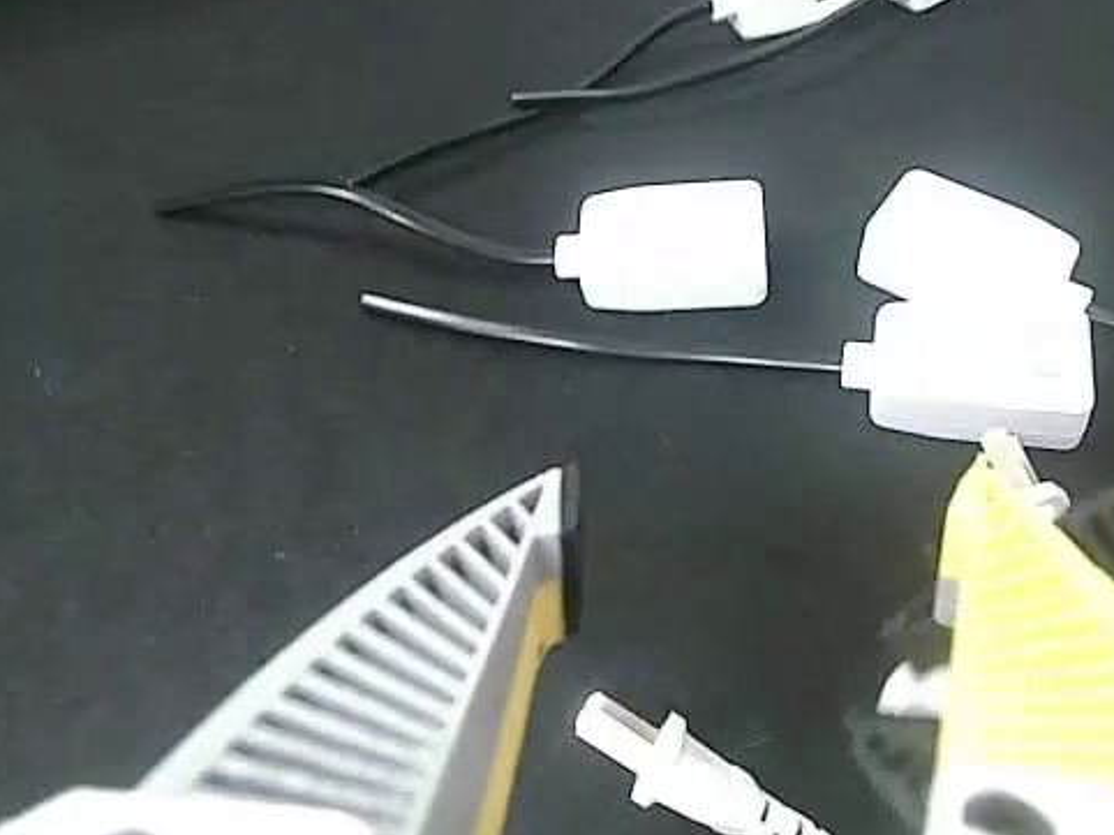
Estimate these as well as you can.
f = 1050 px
Measured across, the white socket block at (671, 246) comes to 1.3 in.
In the real world, the longest dimension of the white socket block at (671, 246) is about 2.2 in.
The white socket block at (671, 246) sits 10.4 in from the camera.
